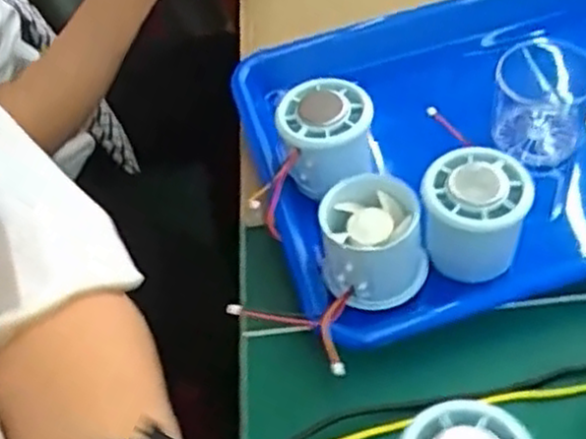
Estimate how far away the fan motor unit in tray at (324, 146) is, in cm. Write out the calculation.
Endpoints: (319, 78), (319, 200)
Real size ≈ 7.4 cm
Size in pixels = 200 - 78 = 122 px
Focal length ≈ 760 px
Distance = focal length × real size / size in pixels = 760 × 7.4 / 122 = 46.1 cm
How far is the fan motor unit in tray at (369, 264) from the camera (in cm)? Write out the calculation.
Endpoints: (373, 173), (373, 311)
Real size ≈ 7.6 cm
Size in pixels = 311 - 173 = 138 px
Distance = focal length × real size / size in pixels = 760 × 7.6 / 138 = 41.9 cm
